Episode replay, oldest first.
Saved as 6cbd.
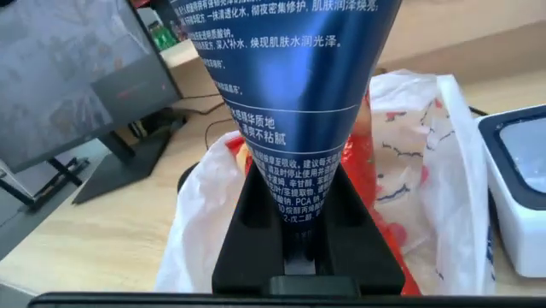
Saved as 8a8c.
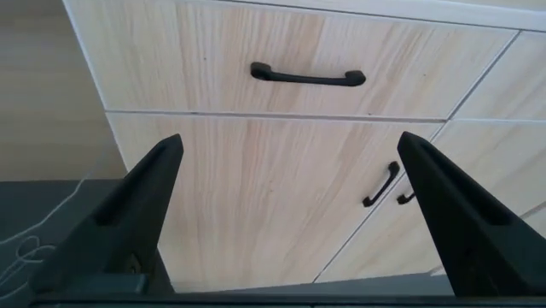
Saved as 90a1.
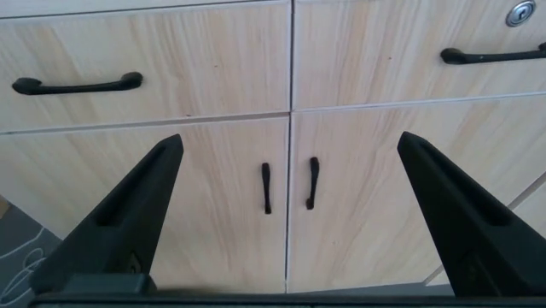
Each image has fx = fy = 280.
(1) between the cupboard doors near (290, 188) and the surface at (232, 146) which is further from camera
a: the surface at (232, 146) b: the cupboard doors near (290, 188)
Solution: b
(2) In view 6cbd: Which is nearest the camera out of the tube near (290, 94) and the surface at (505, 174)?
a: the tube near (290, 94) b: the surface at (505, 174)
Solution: a
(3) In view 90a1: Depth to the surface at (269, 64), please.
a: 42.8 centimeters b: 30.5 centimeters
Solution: b
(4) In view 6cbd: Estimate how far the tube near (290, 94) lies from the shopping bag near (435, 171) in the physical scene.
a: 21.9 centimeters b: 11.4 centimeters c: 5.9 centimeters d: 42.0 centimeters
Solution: a
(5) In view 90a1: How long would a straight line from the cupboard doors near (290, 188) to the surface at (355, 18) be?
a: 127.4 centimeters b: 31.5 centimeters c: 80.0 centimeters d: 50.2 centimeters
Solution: b
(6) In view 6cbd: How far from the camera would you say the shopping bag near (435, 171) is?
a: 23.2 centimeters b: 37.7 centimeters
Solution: a
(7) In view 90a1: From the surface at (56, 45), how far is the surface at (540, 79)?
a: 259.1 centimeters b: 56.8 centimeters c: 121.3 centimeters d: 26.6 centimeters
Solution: b
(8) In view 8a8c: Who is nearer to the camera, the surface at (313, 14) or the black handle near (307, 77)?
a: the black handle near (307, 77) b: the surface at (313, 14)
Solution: b
